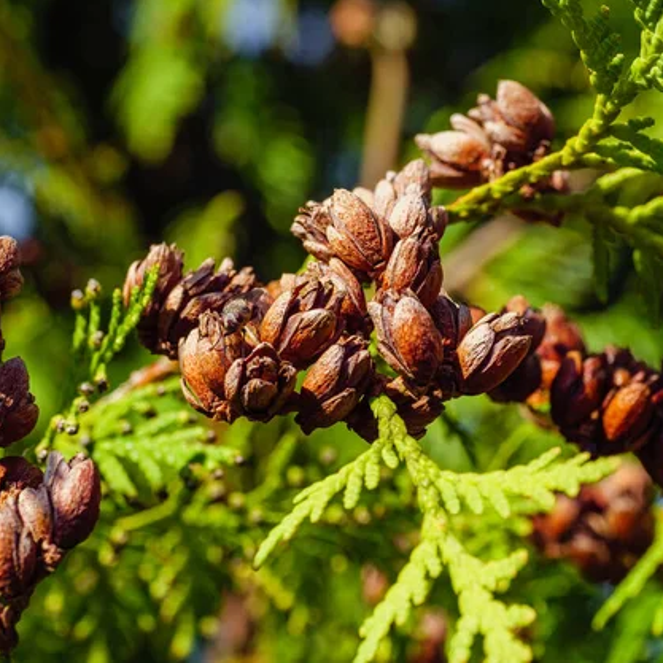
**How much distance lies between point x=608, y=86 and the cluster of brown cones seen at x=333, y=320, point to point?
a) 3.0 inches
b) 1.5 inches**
b

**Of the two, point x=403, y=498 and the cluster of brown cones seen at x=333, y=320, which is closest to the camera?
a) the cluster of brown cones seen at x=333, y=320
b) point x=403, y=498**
a

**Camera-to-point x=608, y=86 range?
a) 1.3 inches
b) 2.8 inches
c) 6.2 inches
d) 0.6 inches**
c

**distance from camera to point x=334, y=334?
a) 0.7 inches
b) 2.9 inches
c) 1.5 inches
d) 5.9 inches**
d

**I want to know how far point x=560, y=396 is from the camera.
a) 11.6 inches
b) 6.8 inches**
b

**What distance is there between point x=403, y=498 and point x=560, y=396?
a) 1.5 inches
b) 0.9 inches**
a

